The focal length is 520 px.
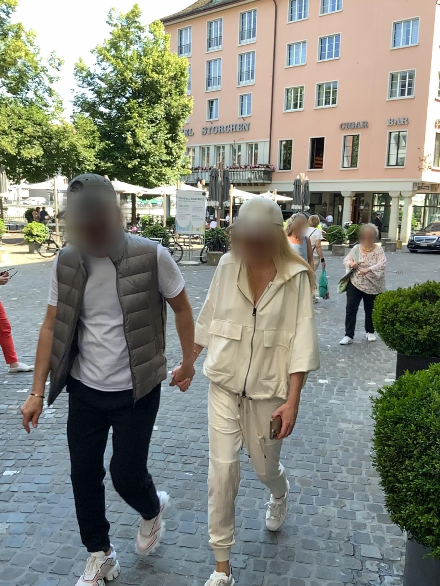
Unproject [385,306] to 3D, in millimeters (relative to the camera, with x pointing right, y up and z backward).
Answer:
(1288, -107, -4050)

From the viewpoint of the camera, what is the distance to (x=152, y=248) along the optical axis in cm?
201

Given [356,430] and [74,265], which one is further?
[356,430]

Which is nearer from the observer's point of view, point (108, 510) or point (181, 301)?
point (181, 301)

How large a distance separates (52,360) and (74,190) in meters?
0.71

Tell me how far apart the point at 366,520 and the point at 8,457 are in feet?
7.48

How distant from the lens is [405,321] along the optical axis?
387 cm

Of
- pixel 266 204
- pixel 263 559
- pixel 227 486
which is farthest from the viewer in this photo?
pixel 263 559

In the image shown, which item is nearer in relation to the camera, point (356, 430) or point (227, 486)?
point (227, 486)

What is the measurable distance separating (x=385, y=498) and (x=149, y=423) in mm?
963

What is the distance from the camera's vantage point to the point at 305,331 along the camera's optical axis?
2.10m

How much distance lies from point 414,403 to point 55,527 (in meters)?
1.98

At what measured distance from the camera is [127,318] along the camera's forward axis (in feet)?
6.51

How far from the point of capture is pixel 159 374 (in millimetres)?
2106

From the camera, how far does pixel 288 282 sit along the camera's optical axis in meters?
2.12

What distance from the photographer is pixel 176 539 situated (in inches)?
101

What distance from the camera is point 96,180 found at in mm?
1830

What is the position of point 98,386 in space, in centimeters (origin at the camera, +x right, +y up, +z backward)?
(-49, -38, -212)

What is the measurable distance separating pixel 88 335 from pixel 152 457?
1.61 m

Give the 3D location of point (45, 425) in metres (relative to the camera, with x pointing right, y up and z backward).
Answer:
(-1.34, -1.02, -3.98)

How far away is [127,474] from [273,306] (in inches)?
36.1

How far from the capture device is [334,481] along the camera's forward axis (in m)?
3.18

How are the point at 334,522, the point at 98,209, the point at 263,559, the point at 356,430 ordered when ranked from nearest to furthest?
the point at 98,209 → the point at 263,559 → the point at 334,522 → the point at 356,430
